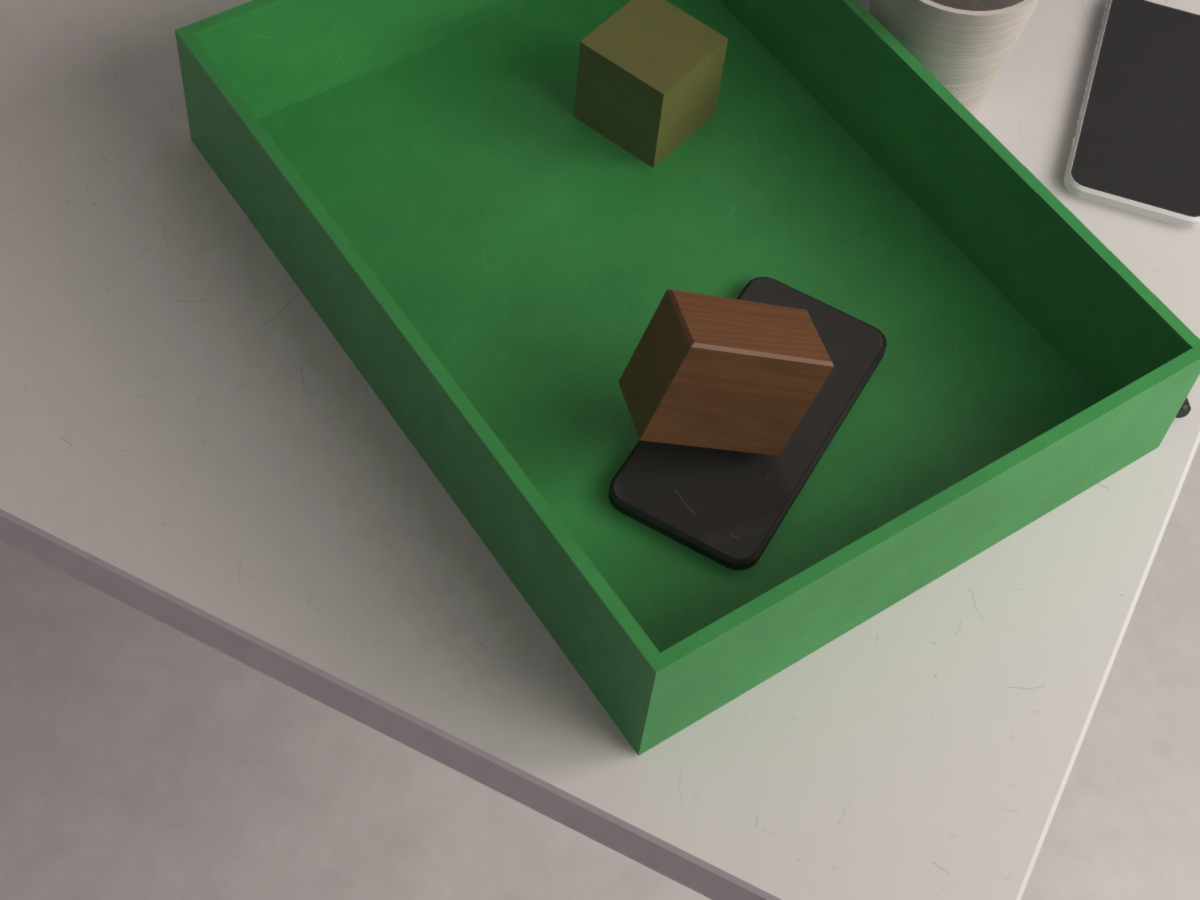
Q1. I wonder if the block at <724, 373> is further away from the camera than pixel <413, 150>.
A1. No

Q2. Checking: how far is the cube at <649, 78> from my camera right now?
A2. Roughly 932 mm

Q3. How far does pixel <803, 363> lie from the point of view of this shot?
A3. Roughly 817 mm

